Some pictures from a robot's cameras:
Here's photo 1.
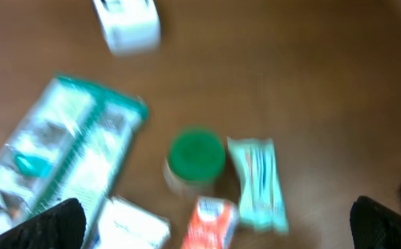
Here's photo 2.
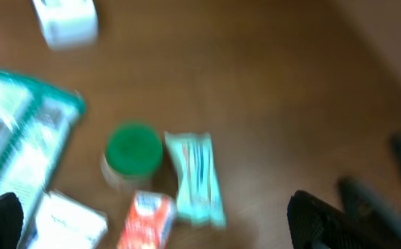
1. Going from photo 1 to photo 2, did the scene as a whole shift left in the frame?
Yes
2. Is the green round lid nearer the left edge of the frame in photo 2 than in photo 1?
Yes
